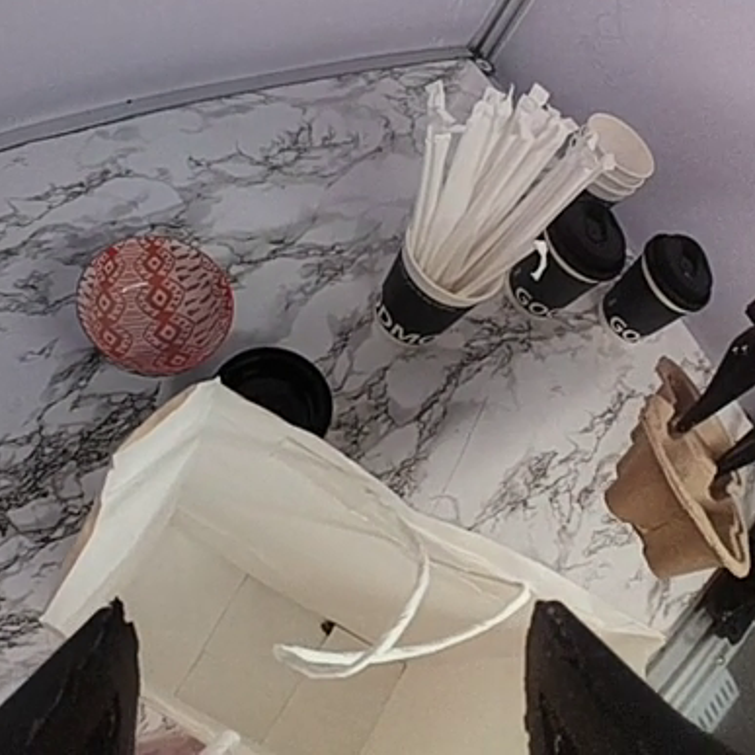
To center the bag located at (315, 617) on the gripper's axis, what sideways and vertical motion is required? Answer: 0.3 in left; 12.0 in down.
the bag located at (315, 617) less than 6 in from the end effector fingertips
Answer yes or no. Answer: No.
